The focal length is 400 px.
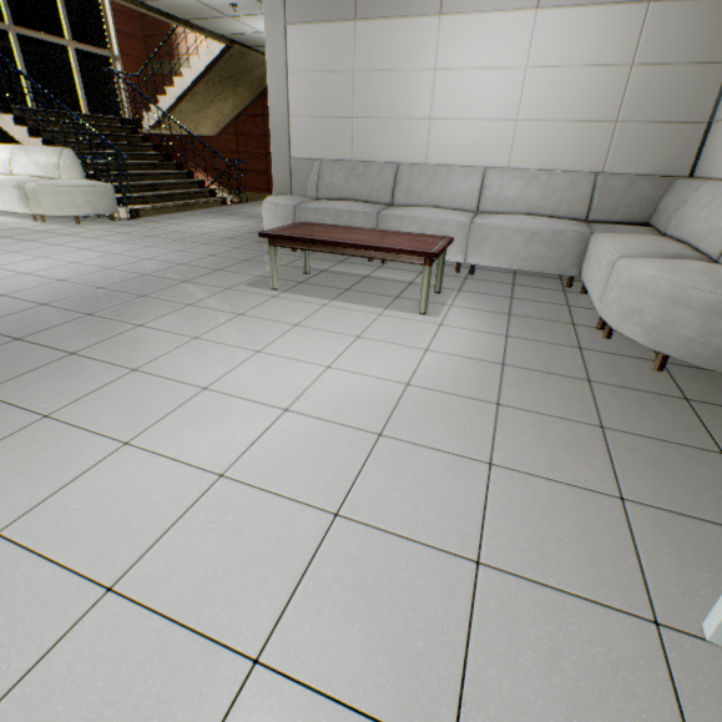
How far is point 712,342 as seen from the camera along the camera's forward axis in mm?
2219

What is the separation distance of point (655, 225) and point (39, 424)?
5.16 metres

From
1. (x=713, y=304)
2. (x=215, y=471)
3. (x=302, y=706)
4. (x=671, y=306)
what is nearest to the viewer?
(x=302, y=706)

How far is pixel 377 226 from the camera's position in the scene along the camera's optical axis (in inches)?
181

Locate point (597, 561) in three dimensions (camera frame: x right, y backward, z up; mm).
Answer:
(781, -1329, -658)

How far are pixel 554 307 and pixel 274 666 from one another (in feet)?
11.4

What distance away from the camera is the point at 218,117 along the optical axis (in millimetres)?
11050

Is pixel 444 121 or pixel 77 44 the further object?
pixel 77 44

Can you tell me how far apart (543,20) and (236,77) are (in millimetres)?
8307

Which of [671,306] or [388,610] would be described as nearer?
[388,610]

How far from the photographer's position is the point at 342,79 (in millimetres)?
4864

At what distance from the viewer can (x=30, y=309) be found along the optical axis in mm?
3092

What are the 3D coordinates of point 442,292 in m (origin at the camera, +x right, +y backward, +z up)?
(0.80, -3.88, 0.68)

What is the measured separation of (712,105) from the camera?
3798 mm

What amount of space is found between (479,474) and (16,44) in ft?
44.7

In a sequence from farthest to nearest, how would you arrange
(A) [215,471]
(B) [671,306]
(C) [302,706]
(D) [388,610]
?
1. (B) [671,306]
2. (A) [215,471]
3. (D) [388,610]
4. (C) [302,706]

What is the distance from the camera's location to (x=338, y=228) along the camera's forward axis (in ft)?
12.5

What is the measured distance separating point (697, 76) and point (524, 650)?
207 inches

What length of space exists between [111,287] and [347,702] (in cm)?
379

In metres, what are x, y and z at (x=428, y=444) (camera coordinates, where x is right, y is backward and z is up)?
(0.31, -1.83, -0.38)

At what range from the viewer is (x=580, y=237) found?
392cm

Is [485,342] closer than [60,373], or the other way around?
[60,373]

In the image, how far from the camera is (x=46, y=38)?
376 inches
